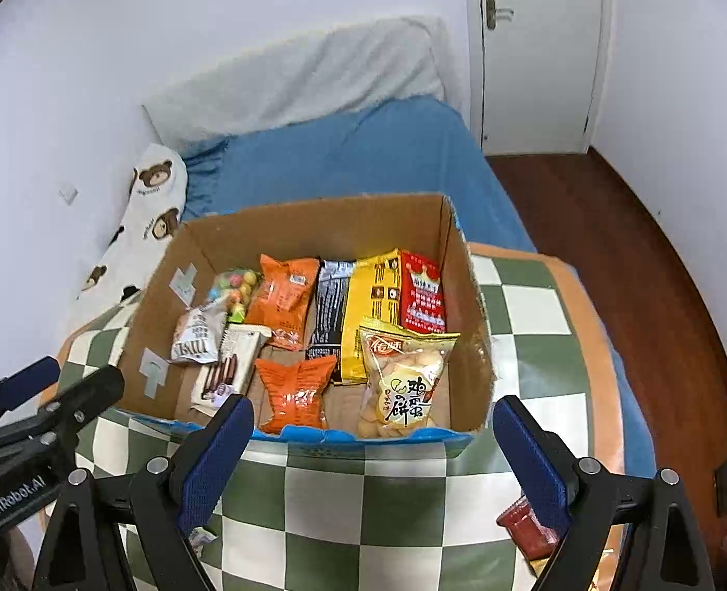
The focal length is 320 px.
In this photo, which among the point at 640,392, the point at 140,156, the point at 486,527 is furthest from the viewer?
the point at 140,156

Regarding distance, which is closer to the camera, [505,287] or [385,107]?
[505,287]

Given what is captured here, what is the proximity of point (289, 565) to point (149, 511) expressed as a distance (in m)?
0.29

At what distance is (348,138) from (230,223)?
41.68 inches

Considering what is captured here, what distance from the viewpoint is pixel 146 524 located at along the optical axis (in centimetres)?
4.5

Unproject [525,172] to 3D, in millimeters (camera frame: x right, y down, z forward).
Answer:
(996, -777, 1728)

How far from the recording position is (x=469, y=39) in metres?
1.23

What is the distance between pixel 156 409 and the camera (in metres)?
0.29

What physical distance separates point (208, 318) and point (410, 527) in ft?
1.00

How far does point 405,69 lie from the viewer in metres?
1.30

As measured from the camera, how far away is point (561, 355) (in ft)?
1.03

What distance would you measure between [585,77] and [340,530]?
239.2cm

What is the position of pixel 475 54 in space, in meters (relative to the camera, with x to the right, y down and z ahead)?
(0.584, -1.300, 1.301)

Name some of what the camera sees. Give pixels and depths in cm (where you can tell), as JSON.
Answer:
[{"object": "dark red packet", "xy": [526, 526]}, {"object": "yellow packet", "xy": [370, 310], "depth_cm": 33.9}]

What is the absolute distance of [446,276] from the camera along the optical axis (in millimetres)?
358

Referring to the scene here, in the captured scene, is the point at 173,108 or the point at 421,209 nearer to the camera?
the point at 421,209

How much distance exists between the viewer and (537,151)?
184.3cm

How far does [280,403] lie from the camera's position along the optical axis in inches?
11.79
